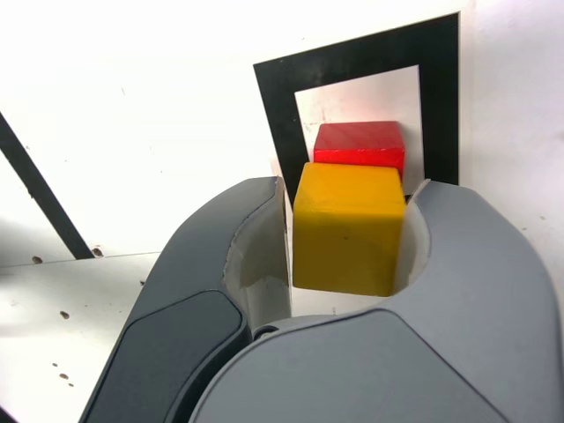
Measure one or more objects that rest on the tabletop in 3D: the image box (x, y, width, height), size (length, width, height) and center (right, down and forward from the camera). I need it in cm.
- red block: [314, 122, 90, 55], [3.8, 1.1, 4.3], [3.6, -3.5, 16.6] cm

